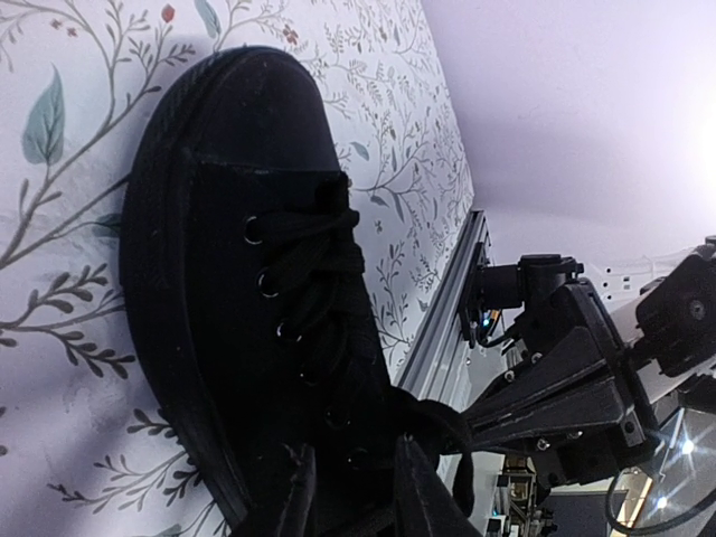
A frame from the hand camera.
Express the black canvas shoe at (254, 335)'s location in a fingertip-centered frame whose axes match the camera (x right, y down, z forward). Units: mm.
-29, -31, 13
